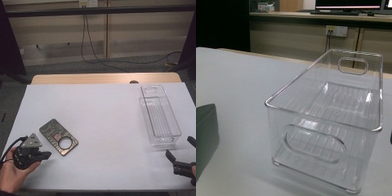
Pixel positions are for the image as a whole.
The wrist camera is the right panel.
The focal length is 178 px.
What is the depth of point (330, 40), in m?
1.51
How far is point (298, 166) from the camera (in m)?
0.18
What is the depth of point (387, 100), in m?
0.32
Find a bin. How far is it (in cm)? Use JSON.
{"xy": [336, 101], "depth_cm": 31.3}
